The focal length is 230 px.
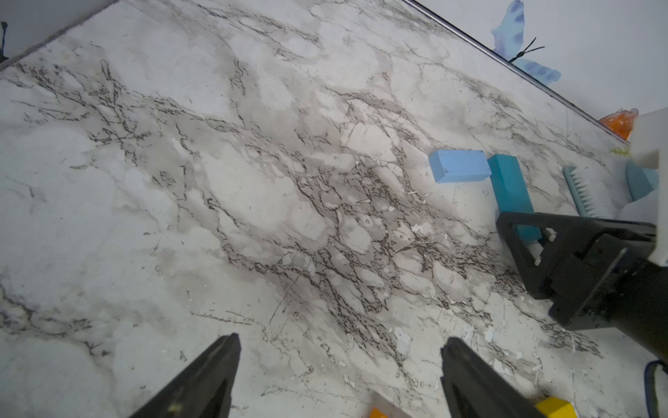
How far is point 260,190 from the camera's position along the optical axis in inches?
7.64

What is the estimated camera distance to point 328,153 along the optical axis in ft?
0.729

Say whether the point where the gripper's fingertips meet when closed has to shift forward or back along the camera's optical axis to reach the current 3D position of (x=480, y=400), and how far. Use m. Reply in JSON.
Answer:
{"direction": "back", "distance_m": 0.028}

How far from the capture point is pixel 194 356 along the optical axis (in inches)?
5.80

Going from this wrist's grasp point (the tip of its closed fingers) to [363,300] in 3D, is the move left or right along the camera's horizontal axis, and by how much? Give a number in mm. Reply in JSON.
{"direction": "right", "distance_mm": 21}

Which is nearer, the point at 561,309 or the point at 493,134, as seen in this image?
the point at 561,309

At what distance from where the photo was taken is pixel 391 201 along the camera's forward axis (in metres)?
0.221

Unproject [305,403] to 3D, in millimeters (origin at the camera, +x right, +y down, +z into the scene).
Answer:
(-21, 117, 153)

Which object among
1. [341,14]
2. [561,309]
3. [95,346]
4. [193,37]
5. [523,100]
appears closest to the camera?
[95,346]

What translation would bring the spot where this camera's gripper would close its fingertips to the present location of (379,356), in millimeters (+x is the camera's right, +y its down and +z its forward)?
(31, 49, 78)

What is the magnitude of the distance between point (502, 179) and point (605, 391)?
0.650 feet

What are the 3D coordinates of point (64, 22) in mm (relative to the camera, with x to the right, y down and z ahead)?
(-234, -152, 201)

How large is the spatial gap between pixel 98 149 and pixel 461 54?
42.7 centimetres

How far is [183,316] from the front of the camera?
15.3 cm

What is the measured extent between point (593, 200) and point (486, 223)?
0.503 feet

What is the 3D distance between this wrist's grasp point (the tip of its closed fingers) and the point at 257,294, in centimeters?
9.2

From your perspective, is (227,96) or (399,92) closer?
(227,96)

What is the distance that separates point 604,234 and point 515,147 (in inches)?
7.07

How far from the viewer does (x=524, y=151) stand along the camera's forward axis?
0.969ft

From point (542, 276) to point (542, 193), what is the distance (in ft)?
0.504

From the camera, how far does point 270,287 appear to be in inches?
6.74

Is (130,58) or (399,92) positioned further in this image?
(399,92)

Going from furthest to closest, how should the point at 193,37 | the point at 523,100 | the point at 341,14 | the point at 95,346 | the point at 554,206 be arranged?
1. the point at 523,100
2. the point at 341,14
3. the point at 554,206
4. the point at 193,37
5. the point at 95,346

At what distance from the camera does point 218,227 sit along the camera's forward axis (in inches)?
6.93

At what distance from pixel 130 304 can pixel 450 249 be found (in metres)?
0.248

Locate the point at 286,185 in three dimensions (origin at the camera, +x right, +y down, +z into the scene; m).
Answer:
(-0.043, -0.022, 0.201)

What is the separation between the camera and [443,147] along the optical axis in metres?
0.262
